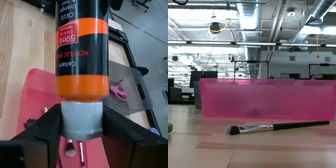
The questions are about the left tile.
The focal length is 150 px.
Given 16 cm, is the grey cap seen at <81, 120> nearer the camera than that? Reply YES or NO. YES
